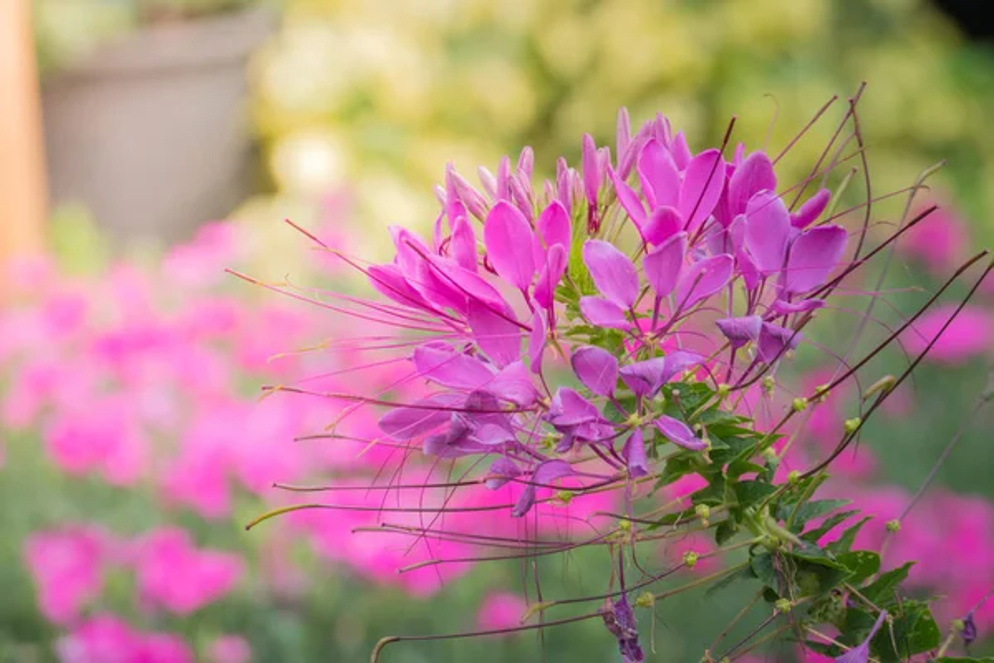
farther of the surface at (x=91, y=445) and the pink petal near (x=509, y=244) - The surface at (x=91, y=445)
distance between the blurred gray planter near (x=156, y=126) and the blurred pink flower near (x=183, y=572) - 159 centimetres
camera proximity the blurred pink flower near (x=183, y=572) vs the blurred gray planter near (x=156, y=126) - The blurred pink flower
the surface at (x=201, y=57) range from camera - 248 centimetres
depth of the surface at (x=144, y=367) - 129 centimetres
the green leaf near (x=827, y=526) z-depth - 52 centimetres
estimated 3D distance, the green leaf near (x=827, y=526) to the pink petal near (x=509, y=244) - 12 centimetres
